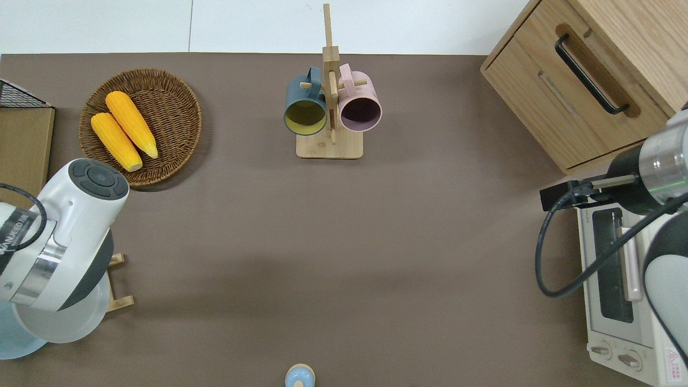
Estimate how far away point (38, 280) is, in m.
0.398
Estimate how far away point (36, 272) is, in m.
0.395
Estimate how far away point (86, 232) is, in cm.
43.3
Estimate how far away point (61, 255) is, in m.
0.411
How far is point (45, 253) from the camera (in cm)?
40.2
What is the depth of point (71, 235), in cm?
42.2
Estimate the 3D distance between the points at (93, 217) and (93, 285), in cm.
7.9
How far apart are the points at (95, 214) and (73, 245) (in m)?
0.042
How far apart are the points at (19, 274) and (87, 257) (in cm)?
6.0
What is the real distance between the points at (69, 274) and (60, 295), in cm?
2.5
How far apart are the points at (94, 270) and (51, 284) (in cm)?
4.1
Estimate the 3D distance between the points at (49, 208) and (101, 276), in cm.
10.4
